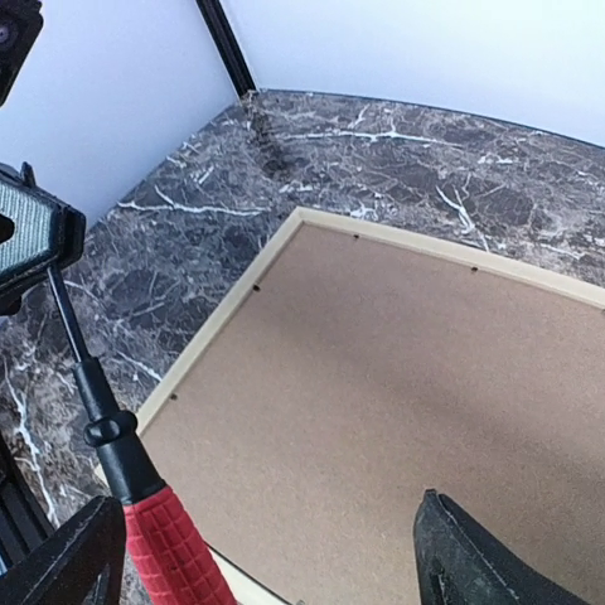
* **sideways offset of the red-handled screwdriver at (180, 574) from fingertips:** Left: 24 mm.
